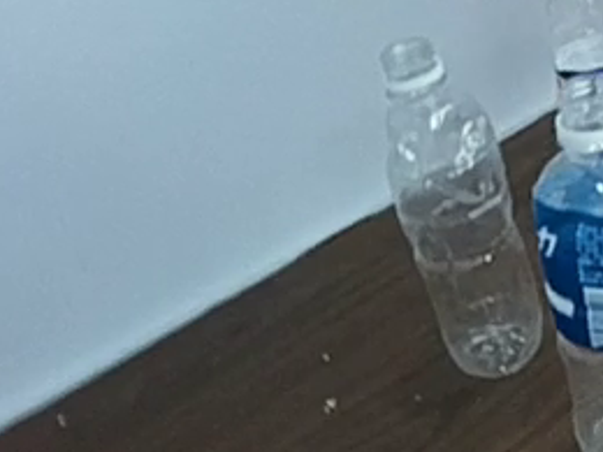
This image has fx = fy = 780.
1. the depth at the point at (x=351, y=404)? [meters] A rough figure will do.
About 0.48 meters from the camera.
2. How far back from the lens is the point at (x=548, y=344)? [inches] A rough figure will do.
Somewhere near 19 inches.
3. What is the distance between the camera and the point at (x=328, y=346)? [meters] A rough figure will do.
Its depth is about 0.54 meters.
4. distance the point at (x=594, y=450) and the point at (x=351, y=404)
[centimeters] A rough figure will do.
Around 17 centimeters, point to point.
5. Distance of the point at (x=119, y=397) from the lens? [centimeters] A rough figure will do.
The camera is 56 centimeters from the point at (x=119, y=397).
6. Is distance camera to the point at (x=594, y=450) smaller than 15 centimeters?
no
